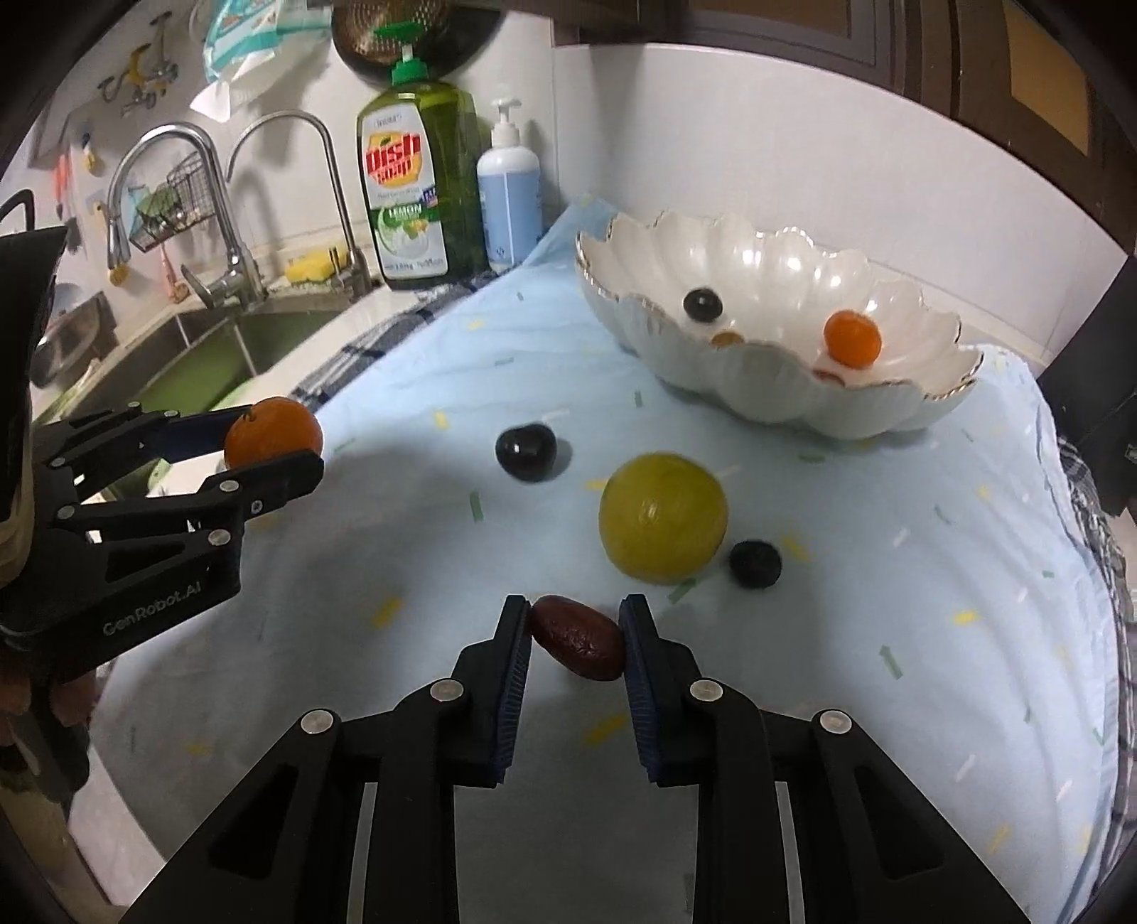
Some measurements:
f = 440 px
**Question:** What translation vector, in mm, points from the camera to the wrinkled dark red date? Axes: x right, y down, z forward.
**Answer:** 1, 37, 107

**Question:** Express the location of the small orange kumquat relative to the camera as a 3D vector in mm, with the axes being x right, y down, z forward.
**Answer:** 192, -105, 247

**Question:** Estimate the offset from the camera to the glossy black plum in mm, expressed along x right, y down, z forward.
**Answer:** -22, -17, 195

